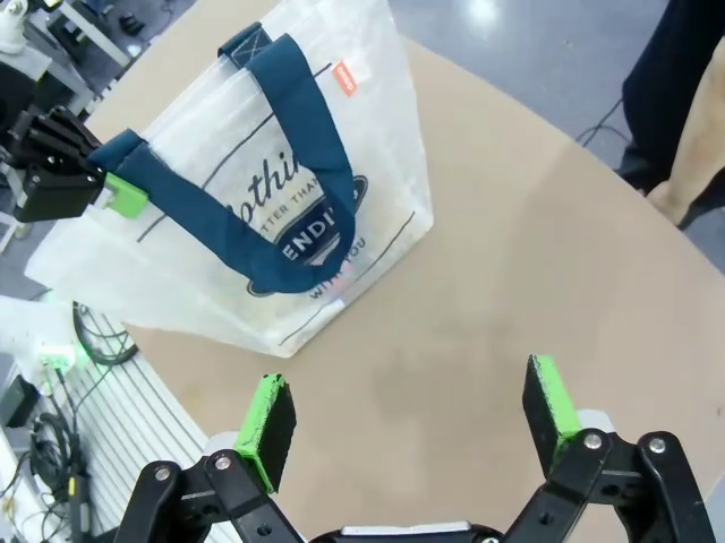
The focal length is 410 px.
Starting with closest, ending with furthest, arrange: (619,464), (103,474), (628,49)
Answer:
1. (619,464)
2. (103,474)
3. (628,49)

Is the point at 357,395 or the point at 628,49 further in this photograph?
the point at 628,49

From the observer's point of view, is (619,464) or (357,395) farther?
(357,395)

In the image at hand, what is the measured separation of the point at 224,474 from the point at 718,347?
0.598 m

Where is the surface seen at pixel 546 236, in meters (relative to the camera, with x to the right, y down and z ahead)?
(0.219, -0.052, 0.471)

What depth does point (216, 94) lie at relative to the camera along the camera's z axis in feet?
0.766

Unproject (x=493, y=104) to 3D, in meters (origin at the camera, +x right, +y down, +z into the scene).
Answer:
(0.177, -0.247, 0.527)

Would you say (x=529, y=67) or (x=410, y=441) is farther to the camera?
(x=529, y=67)

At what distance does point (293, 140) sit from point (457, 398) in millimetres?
320

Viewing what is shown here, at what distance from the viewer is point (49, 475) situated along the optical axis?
56.4 cm

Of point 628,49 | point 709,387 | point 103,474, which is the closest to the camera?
point 709,387

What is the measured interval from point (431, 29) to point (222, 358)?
1.604 metres

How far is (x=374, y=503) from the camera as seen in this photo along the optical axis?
0.415 meters

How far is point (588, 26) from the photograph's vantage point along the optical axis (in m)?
1.421

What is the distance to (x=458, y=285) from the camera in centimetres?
47.0

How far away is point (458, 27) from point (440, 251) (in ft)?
4.850

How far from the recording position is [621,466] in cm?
8.0

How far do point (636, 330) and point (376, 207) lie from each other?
0.348 meters

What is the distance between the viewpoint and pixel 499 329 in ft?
1.478

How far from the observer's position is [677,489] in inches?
2.53

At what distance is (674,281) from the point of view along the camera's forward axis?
43.4 centimetres

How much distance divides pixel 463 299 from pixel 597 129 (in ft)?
4.172

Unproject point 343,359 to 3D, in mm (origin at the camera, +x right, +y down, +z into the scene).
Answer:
(-28, 91, 464)
